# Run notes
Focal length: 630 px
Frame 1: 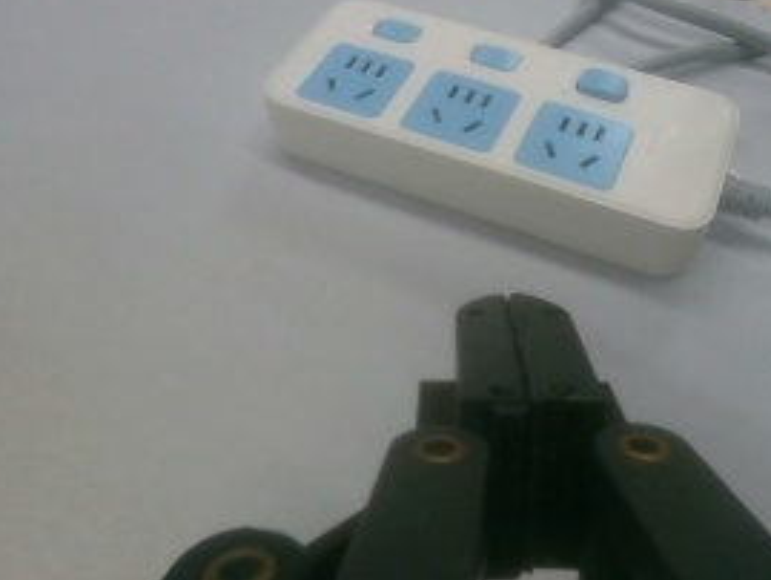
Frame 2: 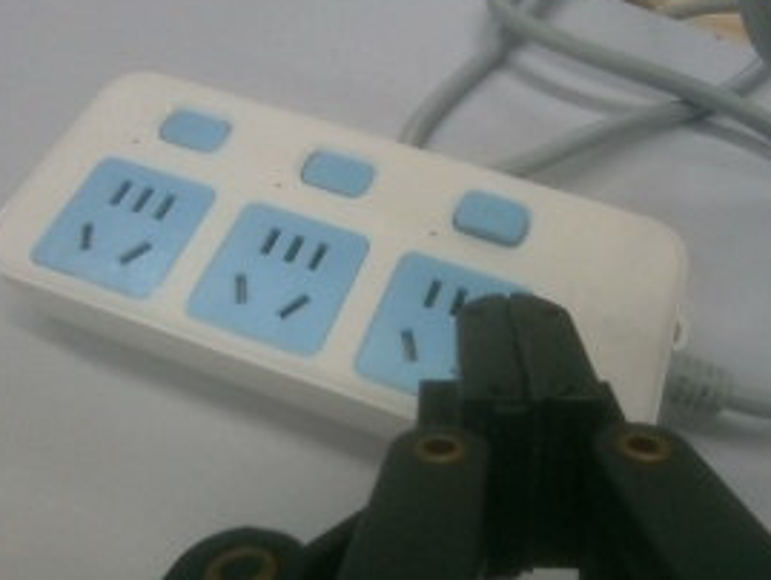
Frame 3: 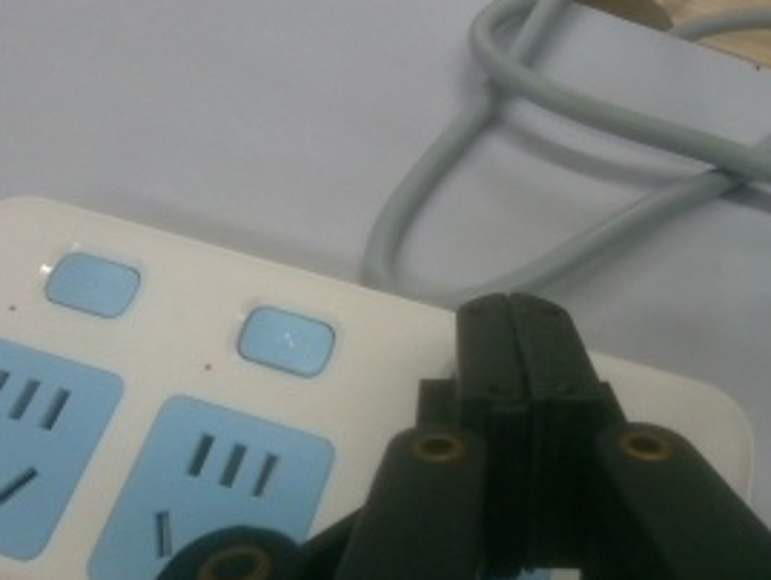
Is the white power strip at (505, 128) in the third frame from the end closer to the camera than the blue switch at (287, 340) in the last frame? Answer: No.
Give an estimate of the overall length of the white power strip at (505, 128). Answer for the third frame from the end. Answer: Around 16.5 cm.
